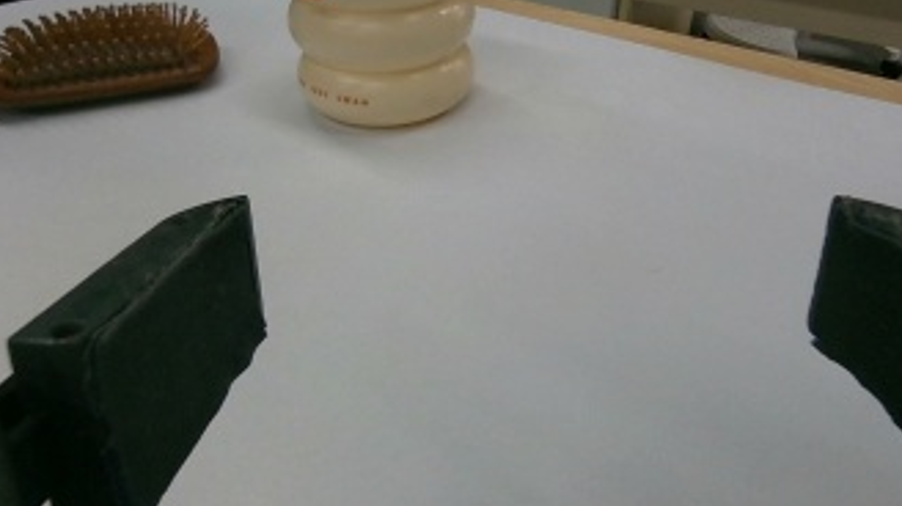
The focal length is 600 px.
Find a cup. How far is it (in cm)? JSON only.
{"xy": [375, 17], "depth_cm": 29.5}
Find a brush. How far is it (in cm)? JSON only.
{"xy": [92, 56], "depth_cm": 35.5}
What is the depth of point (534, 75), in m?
0.393
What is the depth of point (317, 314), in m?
0.215
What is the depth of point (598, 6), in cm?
153.2
